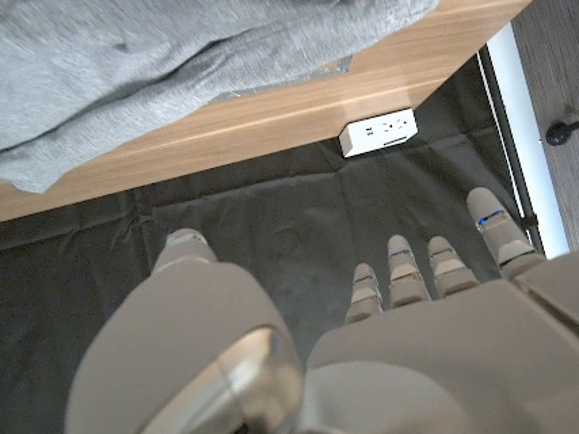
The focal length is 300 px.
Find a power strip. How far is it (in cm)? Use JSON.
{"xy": [381, 132], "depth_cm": 59.2}
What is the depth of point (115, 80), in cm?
24.1
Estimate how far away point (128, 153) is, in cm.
42.4
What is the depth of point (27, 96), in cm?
23.7
